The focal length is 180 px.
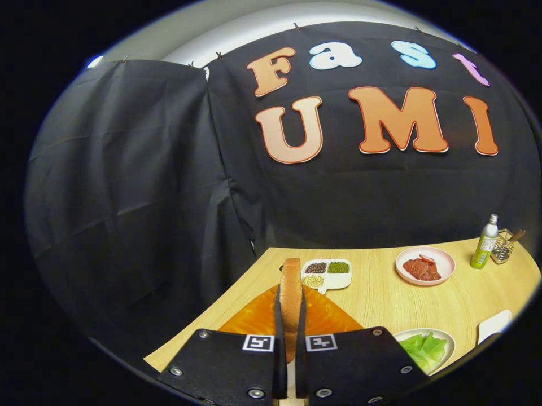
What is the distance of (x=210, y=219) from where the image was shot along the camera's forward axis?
89.1 cm

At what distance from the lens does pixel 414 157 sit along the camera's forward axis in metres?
0.520

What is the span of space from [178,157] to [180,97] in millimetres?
407

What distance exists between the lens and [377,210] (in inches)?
26.57

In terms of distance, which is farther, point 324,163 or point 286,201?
point 286,201

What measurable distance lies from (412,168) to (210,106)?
108.4 cm

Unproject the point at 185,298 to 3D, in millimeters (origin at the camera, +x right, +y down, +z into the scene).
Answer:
(-429, 511, 710)

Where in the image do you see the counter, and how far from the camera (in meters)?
[393,299], 0.334 meters

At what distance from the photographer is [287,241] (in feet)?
3.310

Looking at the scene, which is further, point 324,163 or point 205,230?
point 205,230

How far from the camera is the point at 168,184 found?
2.409 feet

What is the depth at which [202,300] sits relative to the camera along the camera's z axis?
775mm

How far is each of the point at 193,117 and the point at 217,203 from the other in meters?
0.549

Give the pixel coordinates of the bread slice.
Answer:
(291,293)

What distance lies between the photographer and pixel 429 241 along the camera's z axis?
1.836 ft

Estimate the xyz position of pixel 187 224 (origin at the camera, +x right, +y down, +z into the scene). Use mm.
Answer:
(-389, 110, 795)

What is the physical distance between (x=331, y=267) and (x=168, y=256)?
0.672 meters

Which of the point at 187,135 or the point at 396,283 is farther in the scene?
the point at 187,135

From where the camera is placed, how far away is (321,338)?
0.200ft
